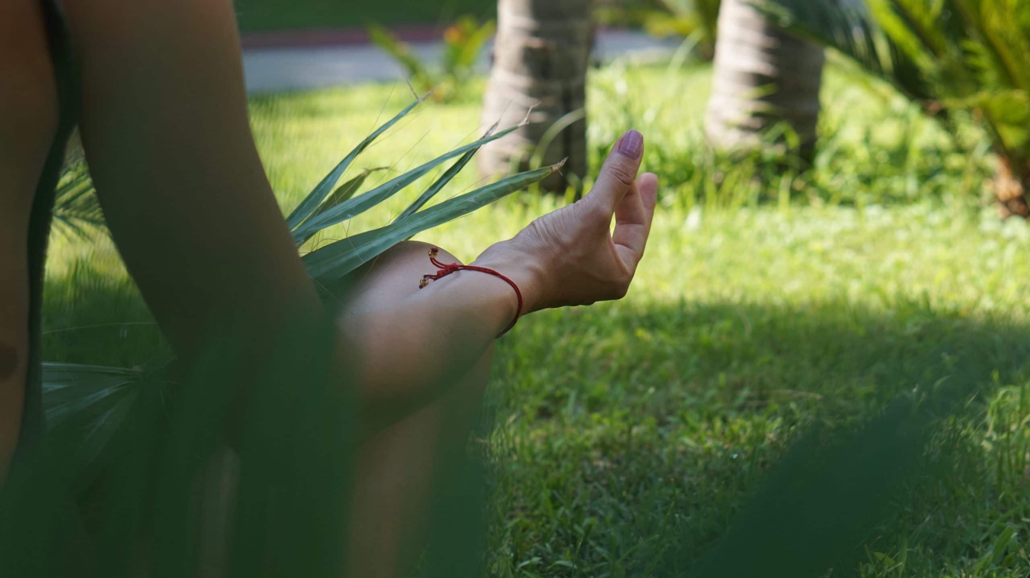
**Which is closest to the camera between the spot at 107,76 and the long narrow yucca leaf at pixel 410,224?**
spot at 107,76

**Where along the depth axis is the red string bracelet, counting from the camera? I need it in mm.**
1015

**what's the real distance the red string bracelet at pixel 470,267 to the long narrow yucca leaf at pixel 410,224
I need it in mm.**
93

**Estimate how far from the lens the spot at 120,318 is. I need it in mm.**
796

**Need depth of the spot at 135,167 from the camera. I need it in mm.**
758

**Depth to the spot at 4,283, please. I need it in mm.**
818

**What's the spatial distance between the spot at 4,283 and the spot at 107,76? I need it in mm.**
147

